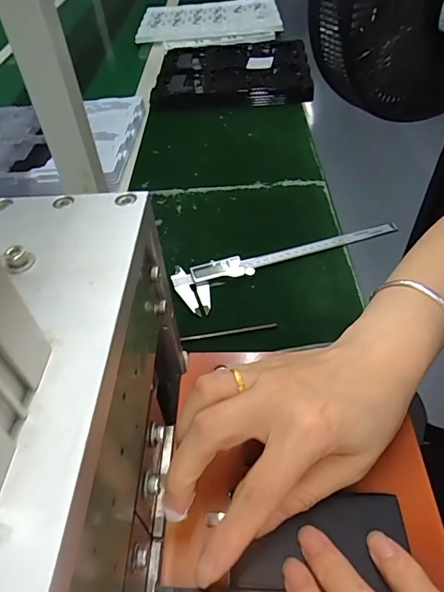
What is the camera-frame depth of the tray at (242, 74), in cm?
92.4
